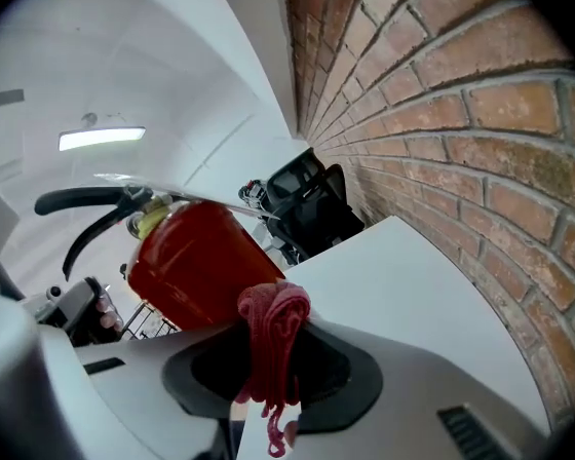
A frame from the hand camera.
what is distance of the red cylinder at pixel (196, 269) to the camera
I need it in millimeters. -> In camera coordinates, the red cylinder at pixel (196, 269) has a depth of 101mm.
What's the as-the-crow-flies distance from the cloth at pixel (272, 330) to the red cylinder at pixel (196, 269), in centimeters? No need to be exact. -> Straight-line distance, the cloth at pixel (272, 330) to the red cylinder at pixel (196, 269): 7cm.
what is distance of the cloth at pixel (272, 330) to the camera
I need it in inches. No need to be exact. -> Along the camera's viewing axis, the cloth at pixel (272, 330) is 3in out.
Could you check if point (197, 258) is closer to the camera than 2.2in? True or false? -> False
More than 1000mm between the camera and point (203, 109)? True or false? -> True
